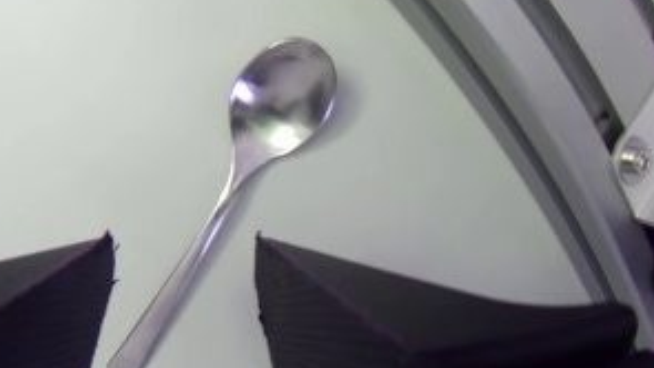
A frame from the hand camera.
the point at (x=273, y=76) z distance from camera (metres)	0.147
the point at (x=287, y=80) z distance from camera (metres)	0.148
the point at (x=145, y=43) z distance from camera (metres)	0.145
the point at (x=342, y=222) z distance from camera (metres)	0.167
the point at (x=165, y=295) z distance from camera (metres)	0.159
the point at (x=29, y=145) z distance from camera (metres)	0.142
